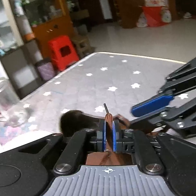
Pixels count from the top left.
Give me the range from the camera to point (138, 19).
Close to 345.9 centimetres.
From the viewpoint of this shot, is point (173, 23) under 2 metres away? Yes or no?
No
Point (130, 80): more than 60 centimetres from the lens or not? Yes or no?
No
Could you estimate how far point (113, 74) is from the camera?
Close to 50.9 centimetres.
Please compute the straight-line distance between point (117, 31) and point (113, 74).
Around 345.4 centimetres, point to point.
